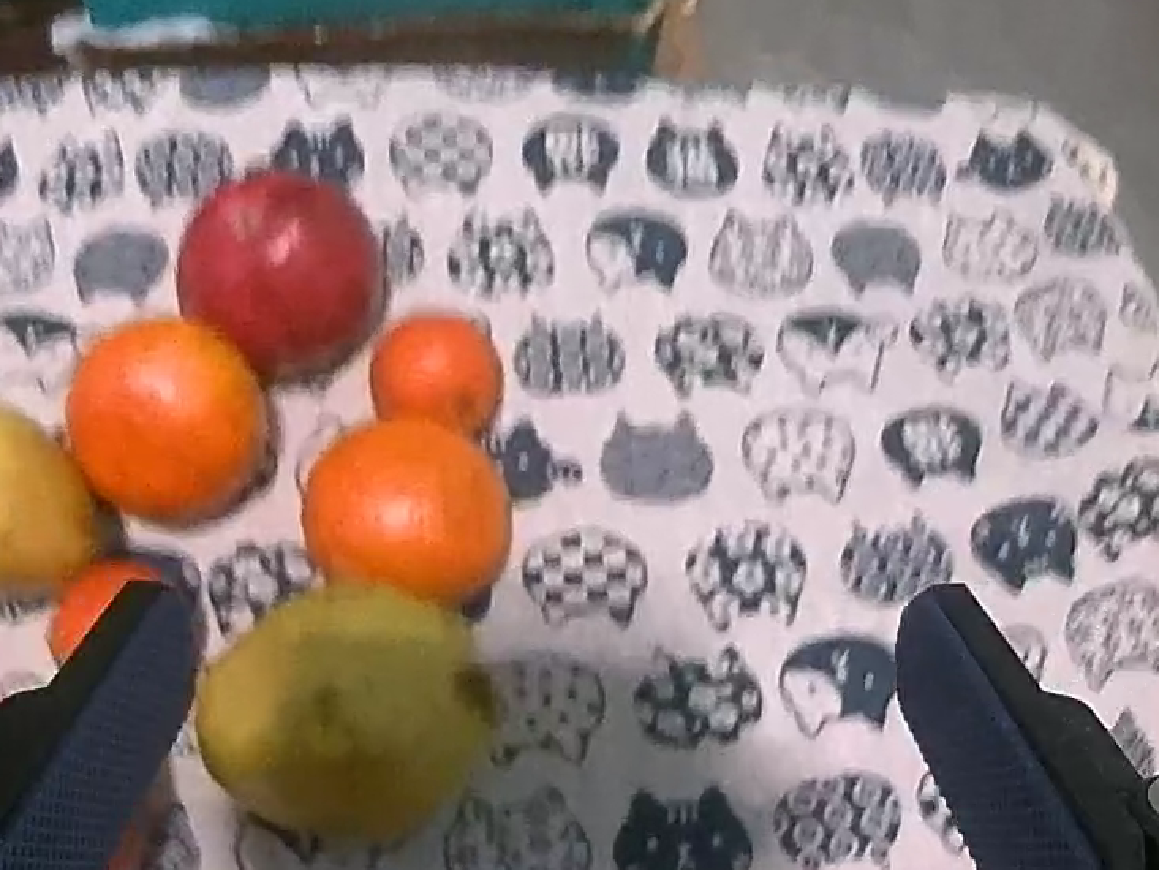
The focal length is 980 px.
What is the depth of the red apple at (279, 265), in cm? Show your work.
Real size ≈ 7.2 cm
Endpoints: (204, 204), (368, 337)
Size in the image = √((368 − 204)² + (337 − 204)²) = 211 px
Depth = focal length × real size / size in the image = 980 × 7.2 / 211 = 33.4 cm
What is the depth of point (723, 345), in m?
0.370
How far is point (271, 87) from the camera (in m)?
0.397
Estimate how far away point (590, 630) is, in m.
0.305
